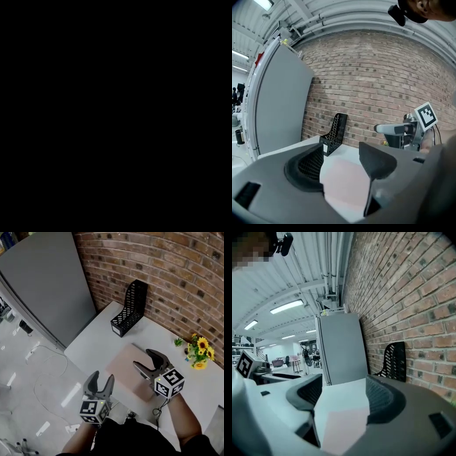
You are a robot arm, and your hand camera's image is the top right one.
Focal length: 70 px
The Euclidean distance from the file holder at (333, 133) to the surface at (357, 61) measures 83 cm.
The file holder at (333, 133) appears at a camera distance of 60 cm.
Subtracting the depth of the surface at (317, 151) from that of the surface at (289, 73) gives 34 cm.
